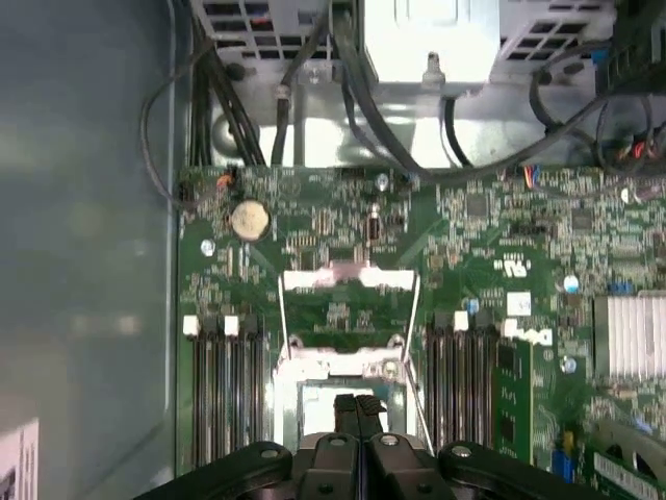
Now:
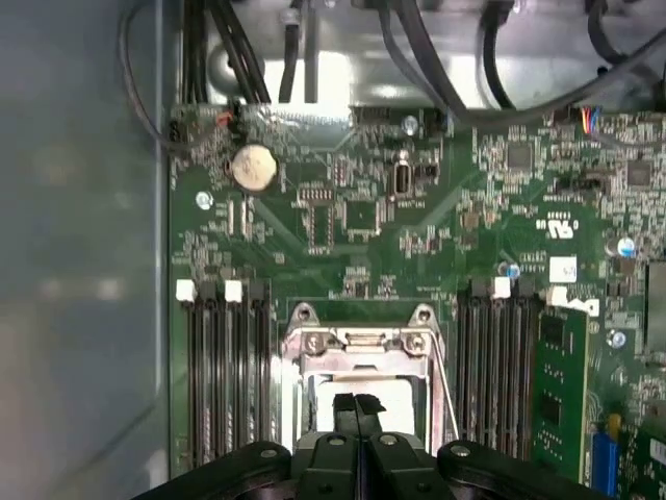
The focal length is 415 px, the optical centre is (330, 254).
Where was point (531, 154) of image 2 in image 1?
[487, 204]
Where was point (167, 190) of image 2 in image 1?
[176, 239]
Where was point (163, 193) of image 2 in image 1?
[173, 242]
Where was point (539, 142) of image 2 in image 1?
[494, 194]
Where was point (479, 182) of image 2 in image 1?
[443, 229]
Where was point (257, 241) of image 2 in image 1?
[252, 281]
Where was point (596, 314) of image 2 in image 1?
[550, 342]
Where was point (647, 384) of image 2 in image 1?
[599, 405]
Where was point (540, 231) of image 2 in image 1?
[497, 271]
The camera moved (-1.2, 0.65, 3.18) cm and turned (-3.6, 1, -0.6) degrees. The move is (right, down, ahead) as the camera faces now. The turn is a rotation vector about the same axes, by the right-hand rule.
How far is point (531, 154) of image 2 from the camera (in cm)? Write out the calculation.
Match in image 1: (487, 204)
Lens distortion: small
Without the rotation = (487, 204) rotated by (3.6, -1, 0.6) degrees = (481, 179)
Shift in x = 481 − 531 = -50 px
Pixels from centre = 481 − 330 = 151 px
Depth = (focal length × move right − pixels from centre × move ahead) ÷ shift = (415 × (-1.2) − 151 × 3.18) ÷ (-50) = (-498 − 480.18) ÷ (-50) = -978.18 ÷ (-50) = 19.6 cm
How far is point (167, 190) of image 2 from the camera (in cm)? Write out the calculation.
Match in image 1: (176, 239)
Lens distortion: small
Without the rotation = (176, 239) rotated by (3.6, -1, 0.6) degrees = (167, 211)
Shift in y = 211 − 190 = 21 px
Pixels from centre = 211 − 254 = -43 px
Depth = (focal length × move down − pixels from centre × move ahead) ÷ shift = (415 × 0.65 − (-43) × 3.18) ÷ 21 = (269.75 − (-136.74)) ÷ 21 = 406.49 ÷ 21 = 19.4 cm
